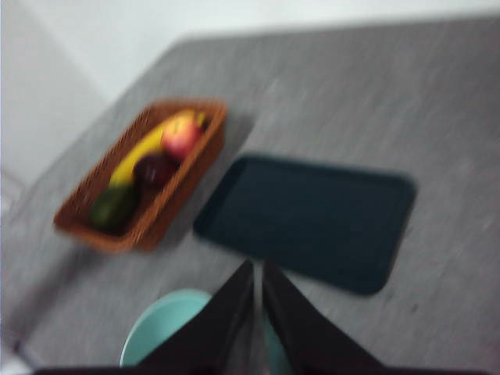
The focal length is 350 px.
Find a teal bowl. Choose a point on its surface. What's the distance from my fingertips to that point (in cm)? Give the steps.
Where the fingertips would meet: pixel (259, 271), depth ≈ 12.3 cm
Teal bowl: pixel (162, 319), depth ≈ 38.1 cm
Forward = object depth − fingertip depth = 38.1 − 12.3 = 25.8 cm
Right of the fingertips ≈ -10.2 cm
Down from the fingertips ≈ 11.4 cm
Straight-line distance = √(forward² + right² + down²) = √(25.8² + (-10.2)² + 11.4²) = 30.0 cm
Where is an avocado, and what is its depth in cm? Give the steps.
Location: (115, 206)
Edge pixels: (98, 229), (129, 186)
Size in the image = √((129 − 98)² + (229 − 186)²) = 53 px
Physical size ≈ 7.9 cm
Distance = focal length × physical size ÷ size in the image = 350 × 7.9 ÷ 53 = 52.2 cm
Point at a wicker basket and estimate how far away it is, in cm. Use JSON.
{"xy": [160, 206], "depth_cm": 47.3}
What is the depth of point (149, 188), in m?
0.549
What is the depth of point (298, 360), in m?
0.067
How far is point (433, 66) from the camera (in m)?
0.534
